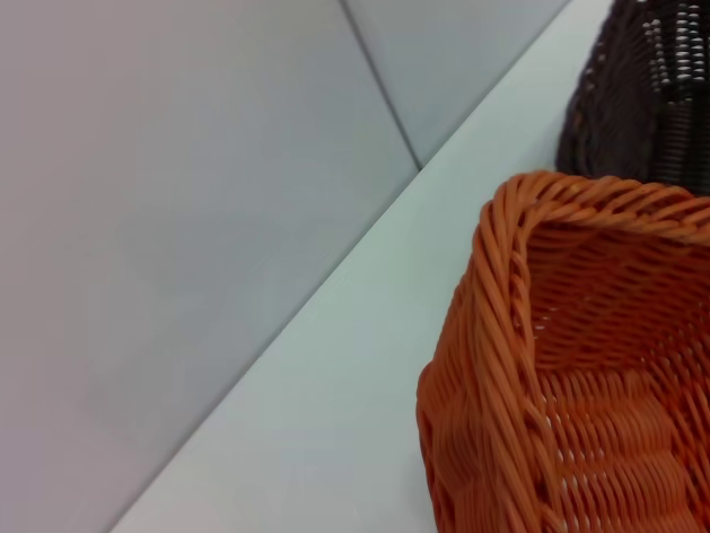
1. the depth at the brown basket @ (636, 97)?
49.3 centimetres, roughly.
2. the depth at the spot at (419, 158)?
59.8 centimetres, roughly.
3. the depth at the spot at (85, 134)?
35.9 centimetres, roughly.
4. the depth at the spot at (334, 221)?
55.4 centimetres, roughly.
